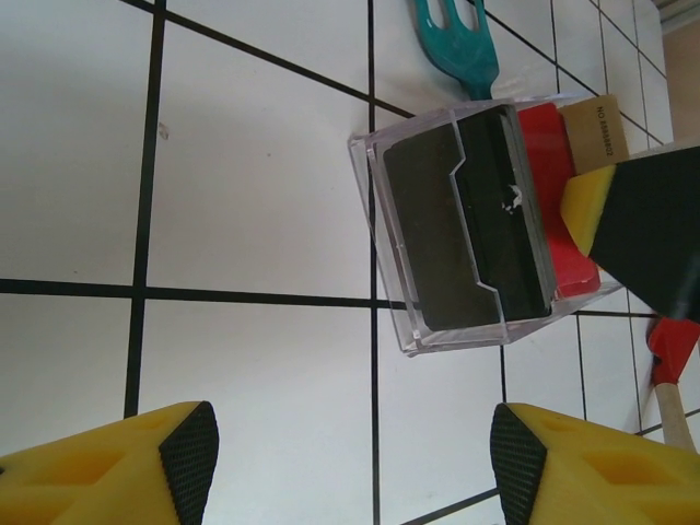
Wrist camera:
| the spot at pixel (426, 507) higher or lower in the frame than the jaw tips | lower |
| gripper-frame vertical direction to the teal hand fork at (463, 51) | up |
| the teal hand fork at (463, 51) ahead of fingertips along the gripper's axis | 219 mm |
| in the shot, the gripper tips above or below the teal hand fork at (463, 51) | below |
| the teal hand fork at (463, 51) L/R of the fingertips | right |
